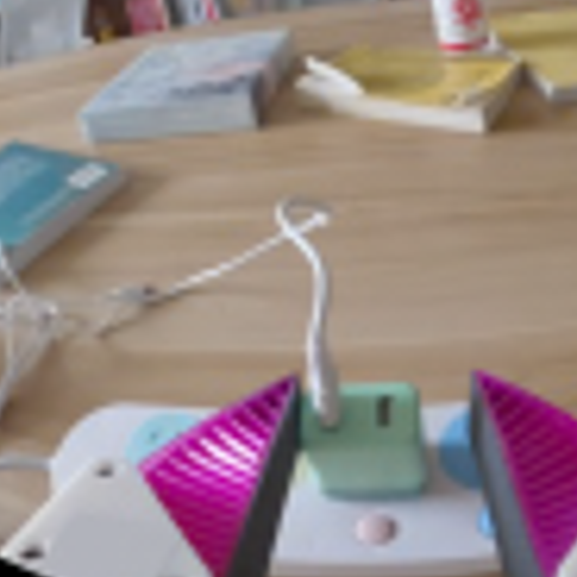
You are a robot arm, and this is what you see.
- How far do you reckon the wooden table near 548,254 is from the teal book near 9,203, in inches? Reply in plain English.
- The straight-line distance between the wooden table near 548,254 and the teal book near 9,203 is 18.4 inches.
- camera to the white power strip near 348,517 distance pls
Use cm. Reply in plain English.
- The camera is separated from the white power strip near 348,517 by 19.8 centimeters.
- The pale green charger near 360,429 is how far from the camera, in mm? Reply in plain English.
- The range from the camera to the pale green charger near 360,429 is 179 millimeters.
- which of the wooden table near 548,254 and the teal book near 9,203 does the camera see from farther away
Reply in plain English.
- Checking the wooden table near 548,254 against the teal book near 9,203, the farther from the camera turns out to be the teal book.
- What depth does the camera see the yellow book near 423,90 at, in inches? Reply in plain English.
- The z-distance from the camera to the yellow book near 423,90 is 18.8 inches.
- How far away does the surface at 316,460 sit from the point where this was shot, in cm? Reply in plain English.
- Looking through the camera, the surface at 316,460 is about 18.4 centimeters away.
